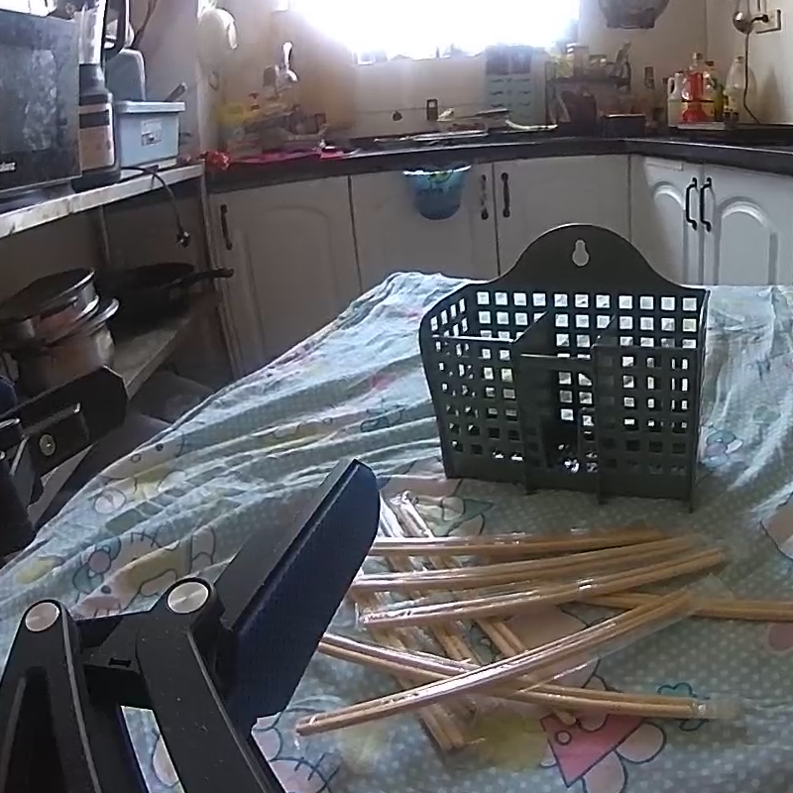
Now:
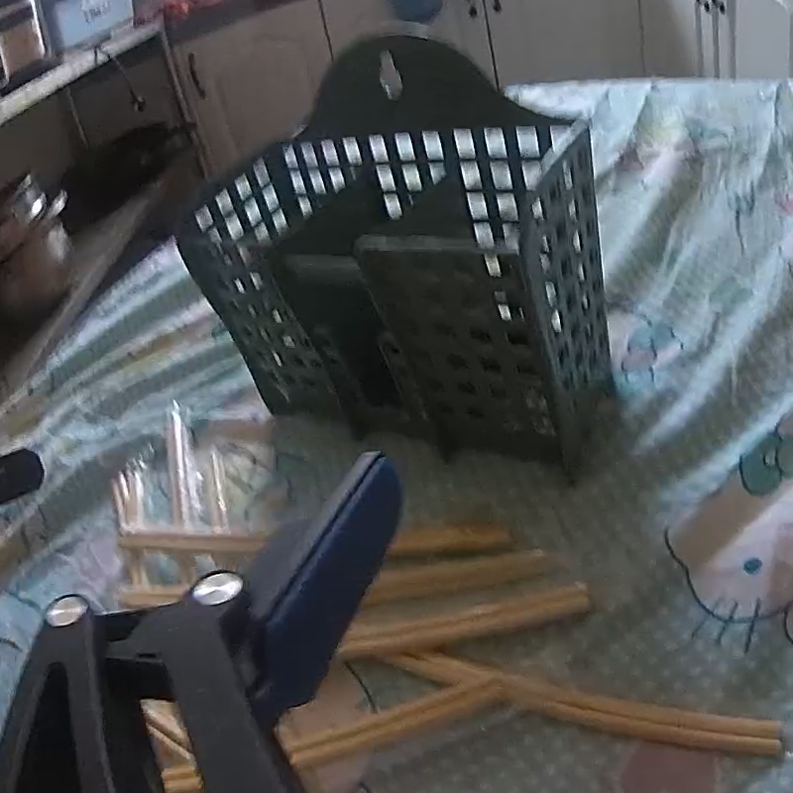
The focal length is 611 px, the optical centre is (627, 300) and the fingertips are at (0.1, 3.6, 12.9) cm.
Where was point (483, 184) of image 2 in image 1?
[634, 329]
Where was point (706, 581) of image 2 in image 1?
[788, 547]
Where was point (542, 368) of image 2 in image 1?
[691, 426]
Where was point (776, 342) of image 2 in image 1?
out of view
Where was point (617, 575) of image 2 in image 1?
[734, 547]
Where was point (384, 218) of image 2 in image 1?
[556, 346]
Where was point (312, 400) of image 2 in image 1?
[497, 465]
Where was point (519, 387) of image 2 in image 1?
[672, 443]
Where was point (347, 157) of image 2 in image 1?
[534, 304]
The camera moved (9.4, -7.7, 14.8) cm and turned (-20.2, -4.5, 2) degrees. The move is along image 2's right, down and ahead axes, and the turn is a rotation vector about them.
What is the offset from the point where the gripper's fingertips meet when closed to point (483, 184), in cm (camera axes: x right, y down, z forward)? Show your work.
Same point in image 1: (634, 329)
Lens distortion: small
With the camera's turn undone = (634, 329) rotated by (20.2, 4.5, -2) degrees = (681, 106)
Disparity in x = 681 - 483 = 198 px
Pixels from centre = 681 - 627 = 54 px
Depth = (focal length * move right - pixels from centre * move ahead) / disparity = (611 * 9.4 - 54 * 14.8) / 198 = (5743.4 - 799.2) / 198 = 4944.2 / 198 = 25.0 cm
Right of the camera ≈ -6.1 cm
Down from the camera ≈ -4.9 cm
From the fingertips = (right, down, depth) - fingertips = (-6.1, -4.9, 25.0) - (0.1, 3.6, 12.9) = (-6.2, -8.5, 12.1) cm
Between the fingers? no
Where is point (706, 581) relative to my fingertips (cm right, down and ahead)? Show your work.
Same point in image 1: (788, 547)
Lens distortion: significant, but it mostly cancels in the depth
With the camera's turn undone = (788, 547) rotated by (20.2, 4.5, -2) degrees = (832, 316)
Disparity in y = 316 - 581 = -265 px
Pixels from centre = 316 - 300 = 16 px
Depth = (focal length * move down - pixels from centre * move ahead) / disparity = (611 * (-7.7) - 16 * 14.8) / (-265) = (-4704.7 - 236.8) / (-265) = -4941.5 / (-265) = 18.6 cm
Right of the camera ≈ 2.6 cm
Down from the camera ≈ 9.3 cm
From the fingertips = (right, down, depth) - fingertips = (2.6, 9.3, 18.6) - (0.1, 3.6, 12.9) = (2.5, 5.7, 5.7) cm
Between the fingers? no
